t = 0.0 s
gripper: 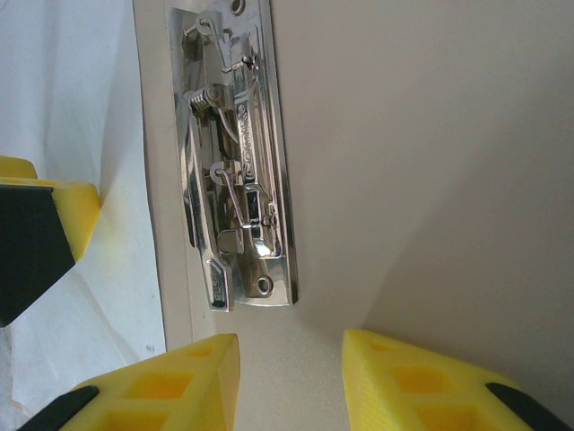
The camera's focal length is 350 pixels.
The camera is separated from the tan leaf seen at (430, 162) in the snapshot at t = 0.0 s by 0.077 m.
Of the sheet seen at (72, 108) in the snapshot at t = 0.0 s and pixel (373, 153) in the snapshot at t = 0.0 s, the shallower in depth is pixel (373, 153) in the snapshot at t = 0.0 s.
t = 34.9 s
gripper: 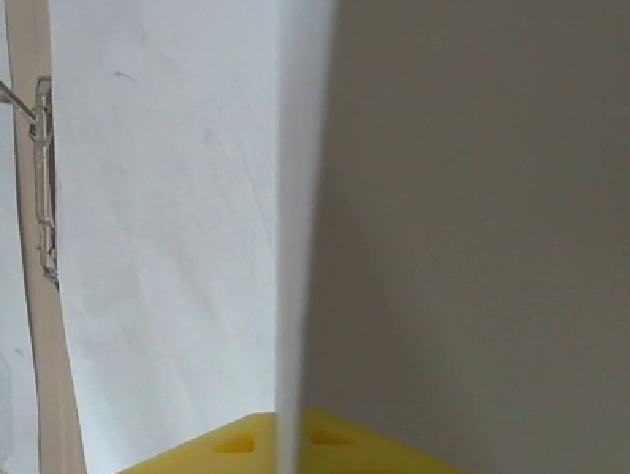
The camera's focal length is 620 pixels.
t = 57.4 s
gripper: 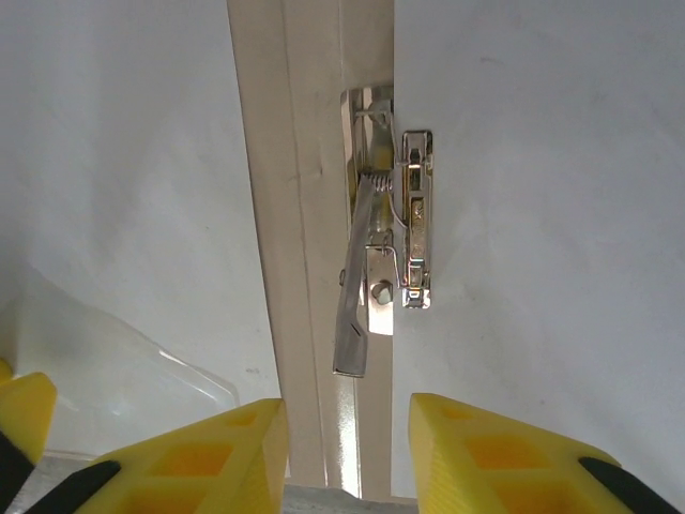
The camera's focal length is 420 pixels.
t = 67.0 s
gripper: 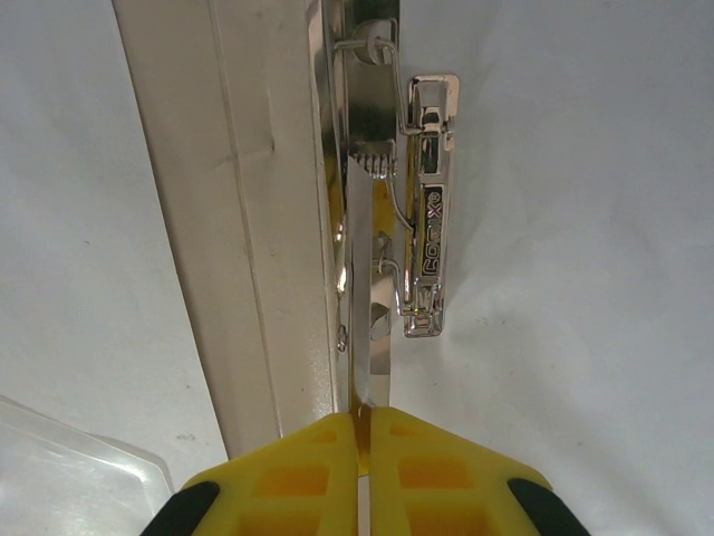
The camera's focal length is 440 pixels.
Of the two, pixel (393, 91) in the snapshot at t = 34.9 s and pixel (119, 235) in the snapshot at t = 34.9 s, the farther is pixel (119, 235) in the snapshot at t = 34.9 s.
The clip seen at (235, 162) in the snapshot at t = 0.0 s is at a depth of 0.106 m.
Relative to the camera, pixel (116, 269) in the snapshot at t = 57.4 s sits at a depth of 0.195 m.
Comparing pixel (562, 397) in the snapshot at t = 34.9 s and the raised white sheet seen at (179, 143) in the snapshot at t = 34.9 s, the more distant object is the raised white sheet seen at (179, 143) in the snapshot at t = 34.9 s.
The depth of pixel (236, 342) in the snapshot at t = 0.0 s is 0.087 m.
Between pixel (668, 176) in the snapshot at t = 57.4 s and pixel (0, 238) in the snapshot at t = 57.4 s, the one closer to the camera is pixel (668, 176) in the snapshot at t = 57.4 s.
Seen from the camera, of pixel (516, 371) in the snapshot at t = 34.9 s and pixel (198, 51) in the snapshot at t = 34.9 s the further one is pixel (198, 51) in the snapshot at t = 34.9 s.
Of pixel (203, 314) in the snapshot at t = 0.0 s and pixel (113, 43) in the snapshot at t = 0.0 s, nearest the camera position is pixel (203, 314) in the snapshot at t = 0.0 s.
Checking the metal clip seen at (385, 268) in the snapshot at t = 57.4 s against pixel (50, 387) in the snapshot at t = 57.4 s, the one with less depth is the metal clip seen at (385, 268) in the snapshot at t = 57.4 s.
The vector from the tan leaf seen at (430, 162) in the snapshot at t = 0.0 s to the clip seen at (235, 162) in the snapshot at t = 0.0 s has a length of 0.056 m.
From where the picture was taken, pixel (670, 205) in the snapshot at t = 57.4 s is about 0.145 m away.
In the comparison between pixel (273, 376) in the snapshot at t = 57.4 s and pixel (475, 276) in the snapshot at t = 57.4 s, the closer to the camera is pixel (475, 276) in the snapshot at t = 57.4 s.
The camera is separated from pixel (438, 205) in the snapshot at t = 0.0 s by 0.077 m.
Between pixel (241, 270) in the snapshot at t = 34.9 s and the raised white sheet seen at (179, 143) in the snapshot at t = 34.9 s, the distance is 0.047 m.
